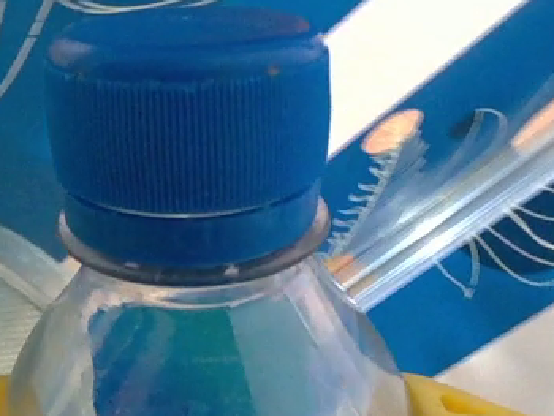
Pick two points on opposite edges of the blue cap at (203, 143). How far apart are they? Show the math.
True span ≈ 3.2 cm
Endpoints: (51, 149), (326, 140)
Span in pixels = √((326 − 51)² + (149 − 140)²) = 275 px
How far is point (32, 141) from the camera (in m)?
0.300
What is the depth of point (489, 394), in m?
0.623
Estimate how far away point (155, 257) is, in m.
0.069
